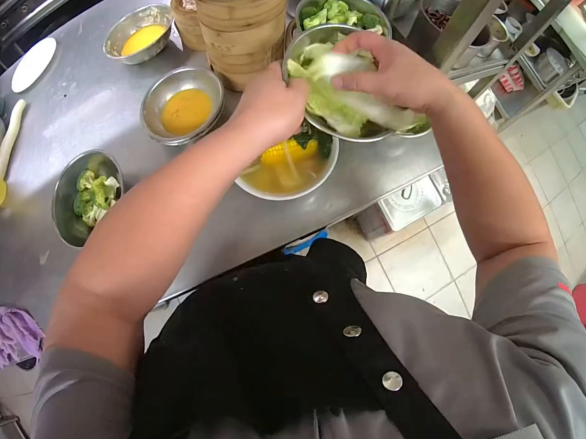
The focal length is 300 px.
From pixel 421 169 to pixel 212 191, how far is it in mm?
419

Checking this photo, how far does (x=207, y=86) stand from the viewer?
487 mm

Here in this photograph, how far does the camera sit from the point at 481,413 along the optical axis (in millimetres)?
130

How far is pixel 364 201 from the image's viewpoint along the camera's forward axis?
523mm

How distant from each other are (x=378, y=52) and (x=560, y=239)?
1.947 m

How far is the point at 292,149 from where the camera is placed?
1.450 feet

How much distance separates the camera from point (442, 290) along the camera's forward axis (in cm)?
122.5

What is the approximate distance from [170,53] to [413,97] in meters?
0.549

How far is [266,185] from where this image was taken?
17.23 inches

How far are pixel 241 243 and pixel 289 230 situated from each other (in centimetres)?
8.6

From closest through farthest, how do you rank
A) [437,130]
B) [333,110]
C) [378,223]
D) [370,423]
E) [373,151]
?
[370,423] < [437,130] < [333,110] < [373,151] < [378,223]

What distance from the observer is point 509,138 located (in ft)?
4.564

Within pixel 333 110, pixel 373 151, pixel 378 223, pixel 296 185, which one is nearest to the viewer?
pixel 333 110

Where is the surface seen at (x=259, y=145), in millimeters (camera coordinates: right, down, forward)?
(-33, -71, 284)

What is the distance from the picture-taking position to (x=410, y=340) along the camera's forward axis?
20.6 centimetres

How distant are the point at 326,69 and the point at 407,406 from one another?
0.338 metres

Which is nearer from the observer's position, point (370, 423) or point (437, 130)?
point (370, 423)

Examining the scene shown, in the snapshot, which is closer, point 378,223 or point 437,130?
point 437,130

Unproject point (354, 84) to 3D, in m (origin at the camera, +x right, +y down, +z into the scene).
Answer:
(0.065, -0.145, 0.296)

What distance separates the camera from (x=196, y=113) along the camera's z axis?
1.687 ft

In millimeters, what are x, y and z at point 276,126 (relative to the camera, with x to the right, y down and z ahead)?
(-17, -91, 286)

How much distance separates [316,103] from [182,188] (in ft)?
0.715

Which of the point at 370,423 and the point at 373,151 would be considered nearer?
the point at 370,423
